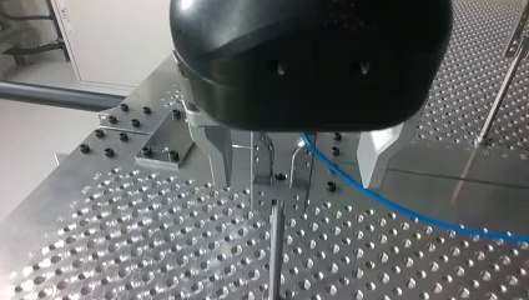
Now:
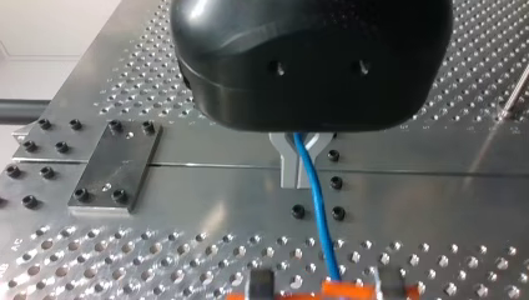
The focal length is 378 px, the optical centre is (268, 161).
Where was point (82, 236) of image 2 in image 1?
[144, 177]
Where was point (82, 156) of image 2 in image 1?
[149, 130]
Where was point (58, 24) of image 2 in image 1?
[126, 60]
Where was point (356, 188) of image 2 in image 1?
[348, 173]
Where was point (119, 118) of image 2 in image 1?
[178, 109]
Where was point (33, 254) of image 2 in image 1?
[107, 183]
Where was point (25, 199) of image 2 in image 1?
[106, 149]
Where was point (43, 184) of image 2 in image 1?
[118, 143]
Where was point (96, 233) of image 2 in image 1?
[153, 176]
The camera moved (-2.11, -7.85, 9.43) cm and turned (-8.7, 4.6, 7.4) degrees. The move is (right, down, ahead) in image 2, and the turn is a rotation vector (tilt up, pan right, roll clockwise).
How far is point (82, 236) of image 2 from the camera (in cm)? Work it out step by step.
Same point in image 1: (144, 177)
Lens distortion: small
Without the rotation = (144, 177) rotated by (8.7, -4.6, -7.4) degrees = (109, 138)
Shift in y = 138 - 236 = -98 px
Pixels from centre = 138 - 161 = -23 px
Depth = (focal length × move down - pixels from centre × move ahead) / shift = (378 × (-7.85) - (-23) × 9.43) / (-98) = (-2967.3 - (-216.89)) / (-98) = -2750.41 / (-98) = 28.1 cm
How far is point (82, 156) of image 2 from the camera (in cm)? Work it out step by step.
Same point in image 1: (149, 130)
Lens distortion: small
Without the rotation = (149, 130) rotated by (8.7, -4.6, -7.4) degrees = (105, 88)
Shift in y = 88 - 156 = -68 px
Pixels from centre = 88 - 161 = -73 px
Depth = (focal length × move down - pixels from centre × move ahead) / shift = (378 × (-7.85) - (-73) × 9.43) / (-68) = (-2967.3 - (-688.39)) / (-68) = -2278.91 / (-68) = 33.5 cm
